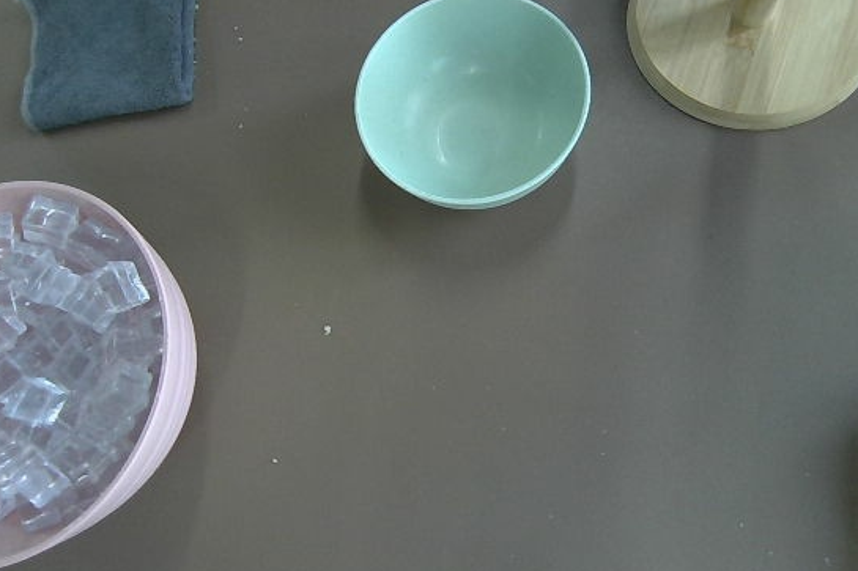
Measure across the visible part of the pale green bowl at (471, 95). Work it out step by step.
Physical size ~ 13.3 cm
Edges: (373, 48), (572, 147)
Size in the image = sqrt((572 - 373)**2 + (147 - 48)**2) = 222 px
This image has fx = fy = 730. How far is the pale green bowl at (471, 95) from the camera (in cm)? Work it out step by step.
Depth = focal length * physical size / size in the image = 730 * 13.3 / 222 = 43.7 cm
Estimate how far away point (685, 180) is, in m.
0.440
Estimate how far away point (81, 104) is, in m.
0.509
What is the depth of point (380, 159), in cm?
41.3
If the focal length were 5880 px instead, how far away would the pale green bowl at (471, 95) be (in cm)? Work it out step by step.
Depth = focal length * physical size / size in the image = 5880 * 13.3 / 222 = 352.3 cm
